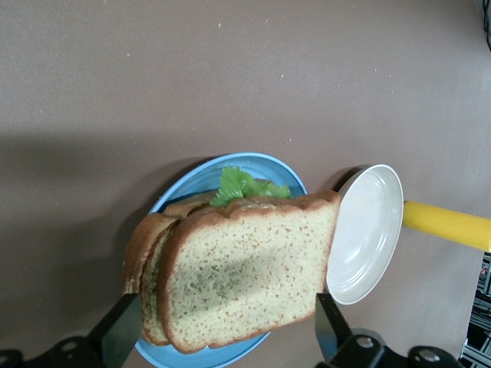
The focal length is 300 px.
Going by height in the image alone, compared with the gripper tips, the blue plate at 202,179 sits higher.
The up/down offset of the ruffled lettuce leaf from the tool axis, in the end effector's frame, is 2.3 inches up.
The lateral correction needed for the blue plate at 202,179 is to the left.
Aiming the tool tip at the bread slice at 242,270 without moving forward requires 0.3 inches right and 0.1 inches up.
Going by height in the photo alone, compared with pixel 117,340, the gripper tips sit higher.
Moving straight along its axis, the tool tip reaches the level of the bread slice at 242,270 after 1.6 inches.
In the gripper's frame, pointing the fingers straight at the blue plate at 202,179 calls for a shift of 1.0 inches left and 2.4 inches up.
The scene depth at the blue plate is 9.4 inches.
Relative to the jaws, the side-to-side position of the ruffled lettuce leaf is 0.1 inches right.
